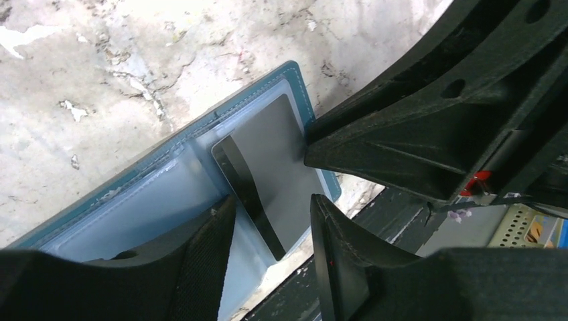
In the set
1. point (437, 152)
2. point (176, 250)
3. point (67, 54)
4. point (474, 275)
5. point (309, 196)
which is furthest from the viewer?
point (309, 196)

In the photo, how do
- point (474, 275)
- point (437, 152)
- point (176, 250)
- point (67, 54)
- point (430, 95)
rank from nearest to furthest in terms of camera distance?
point (474, 275)
point (176, 250)
point (67, 54)
point (430, 95)
point (437, 152)

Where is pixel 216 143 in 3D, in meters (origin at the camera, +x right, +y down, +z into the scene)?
(-0.034, -0.010, 0.140)

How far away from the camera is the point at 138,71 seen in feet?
0.376

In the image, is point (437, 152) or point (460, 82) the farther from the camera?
point (437, 152)

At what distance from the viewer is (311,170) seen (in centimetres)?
18.7

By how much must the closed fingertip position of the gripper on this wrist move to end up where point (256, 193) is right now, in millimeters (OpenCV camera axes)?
(-9, -2, 12)

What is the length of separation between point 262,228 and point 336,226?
81mm

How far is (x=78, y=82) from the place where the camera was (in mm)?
103

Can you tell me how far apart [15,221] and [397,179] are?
0.166 m

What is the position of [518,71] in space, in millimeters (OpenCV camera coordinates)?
(87, -35, 108)

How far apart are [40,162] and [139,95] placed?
0.041 meters

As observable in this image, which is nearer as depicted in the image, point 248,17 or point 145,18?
point 145,18

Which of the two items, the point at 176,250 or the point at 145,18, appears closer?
the point at 176,250

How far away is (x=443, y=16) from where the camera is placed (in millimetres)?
136

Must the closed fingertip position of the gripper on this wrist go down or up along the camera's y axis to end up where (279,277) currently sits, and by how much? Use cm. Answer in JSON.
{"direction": "down", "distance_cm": 5.9}

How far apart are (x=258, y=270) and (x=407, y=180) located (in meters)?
0.103

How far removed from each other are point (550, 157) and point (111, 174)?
7.20 inches

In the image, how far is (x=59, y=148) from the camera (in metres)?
0.104

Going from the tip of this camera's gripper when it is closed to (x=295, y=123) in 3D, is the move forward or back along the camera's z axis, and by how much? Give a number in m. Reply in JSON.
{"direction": "forward", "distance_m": 0.021}

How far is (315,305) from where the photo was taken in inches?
9.34

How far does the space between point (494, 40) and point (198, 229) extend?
0.406 ft

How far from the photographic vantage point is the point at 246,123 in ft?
0.486

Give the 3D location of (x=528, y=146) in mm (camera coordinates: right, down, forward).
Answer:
(104, -8, 124)

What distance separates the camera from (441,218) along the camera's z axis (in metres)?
0.374

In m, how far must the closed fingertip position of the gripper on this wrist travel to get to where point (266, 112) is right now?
0.047

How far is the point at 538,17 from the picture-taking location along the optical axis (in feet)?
0.315
